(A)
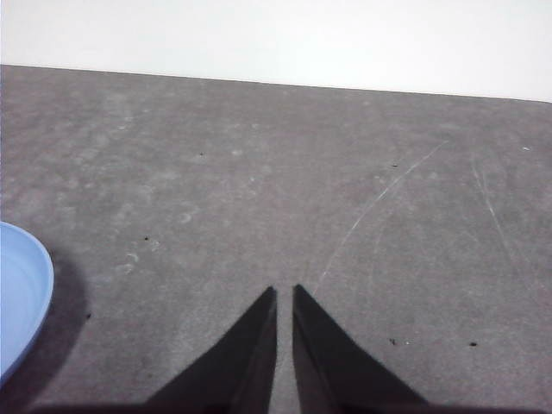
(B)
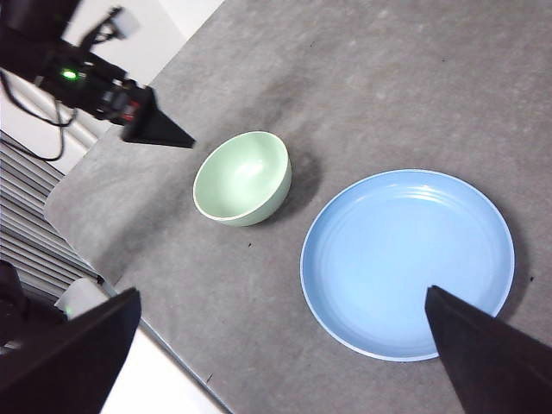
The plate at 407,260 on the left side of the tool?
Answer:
No
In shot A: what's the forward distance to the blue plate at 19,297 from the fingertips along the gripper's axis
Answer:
That'd be 0.109 m.
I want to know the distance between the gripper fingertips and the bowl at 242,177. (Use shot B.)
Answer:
I'd put it at 0.438 m.
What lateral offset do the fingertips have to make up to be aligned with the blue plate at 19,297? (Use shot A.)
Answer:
Around 0.170 m left.
